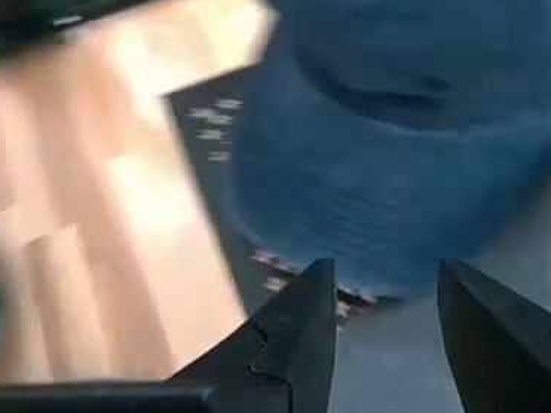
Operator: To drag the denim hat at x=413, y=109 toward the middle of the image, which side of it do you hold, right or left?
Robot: Left
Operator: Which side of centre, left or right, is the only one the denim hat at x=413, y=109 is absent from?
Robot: Left
